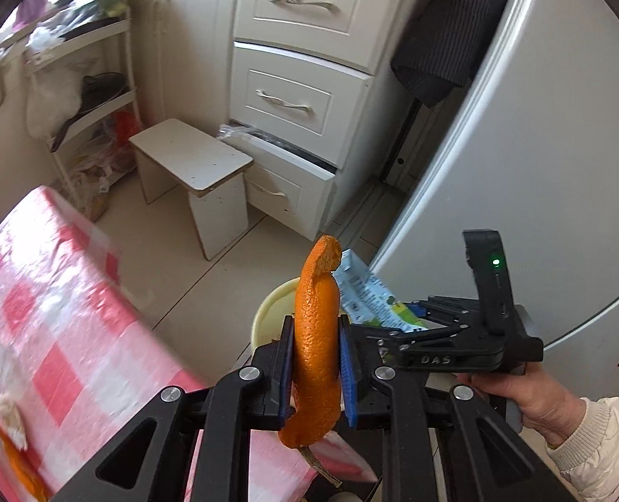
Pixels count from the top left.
Q1. need distance the surface at x=324, y=80 to the surface at x=152, y=375
Use a full sentence.
A1. distance from the surface at x=324, y=80 to the surface at x=152, y=375 is roughly 50.6 cm

Q2. Work out how far the surface at x=194, y=131 is from the camera's viewpoint. Use a full sentence.
A2. The range from the camera to the surface at x=194, y=131 is 61.9 cm.

Q3. Determine whether the surface at x=324, y=80 or the surface at x=313, y=180 is closer to the camera. Use a full sentence.
A3. Of the surface at x=324, y=80 and the surface at x=313, y=180, the one in front from the camera's view is the surface at x=324, y=80.

Q4. distance the surface at x=194, y=131 and the surface at x=522, y=373
Use a full sentence.
A4. Measured point to point, the surface at x=194, y=131 and the surface at x=522, y=373 are 81.0 cm apart.

Q5. Which has the larger distance to the camera, the surface at x=170, y=67 or the surface at x=522, y=373? Use a full sentence.
A5. Ranking the surface at x=170, y=67 and the surface at x=522, y=373 by depth, the farther comes out as the surface at x=170, y=67.

Q6. Depth comparison between the surface at x=368, y=175 and the surface at x=152, y=375: which is farther? Use a full sentence.
A6. Of the surface at x=368, y=175 and the surface at x=152, y=375, the more distant from the viewpoint is the surface at x=368, y=175.

Q7. In the actual world, the surface at x=368, y=175 is how far from the surface at x=313, y=180? Use a full sentence.
A7. The segment joining the surface at x=368, y=175 and the surface at x=313, y=180 has a length of 40.9 cm.

